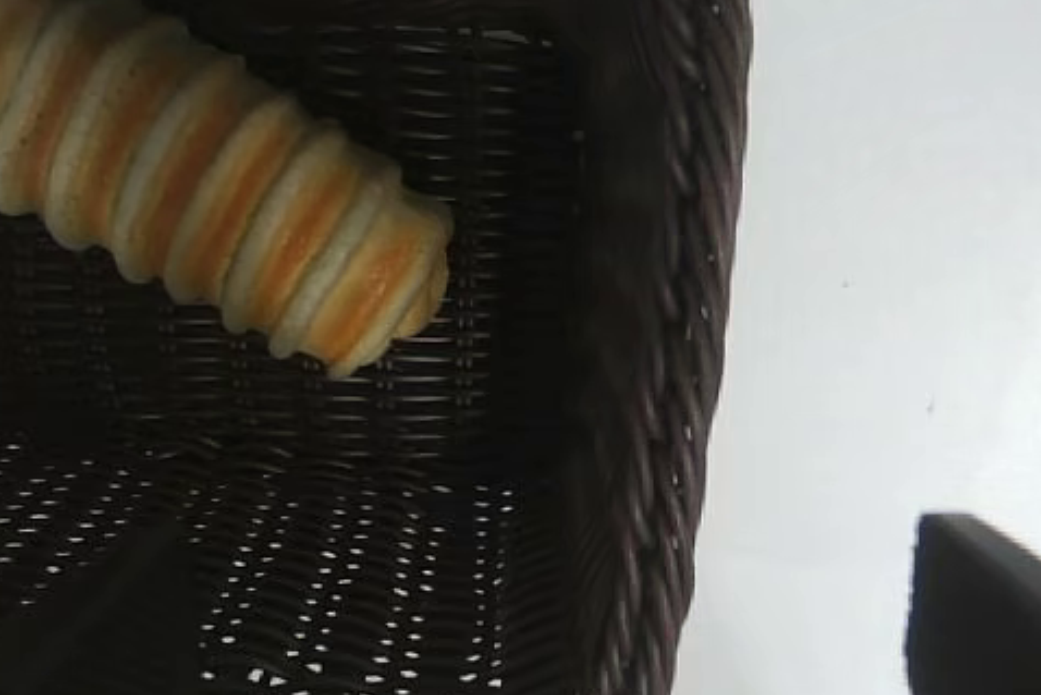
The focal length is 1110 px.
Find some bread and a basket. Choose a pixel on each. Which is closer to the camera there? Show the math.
Bread: at (38, 83), depth ≈ 25.2 cm
Basket: at (445, 537), depth ≈ 29.0 cm
Comparison: 25.2 < 29.0
Closer to the camera: bread
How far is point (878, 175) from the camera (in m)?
0.299
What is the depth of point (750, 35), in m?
0.195
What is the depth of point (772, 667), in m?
0.312
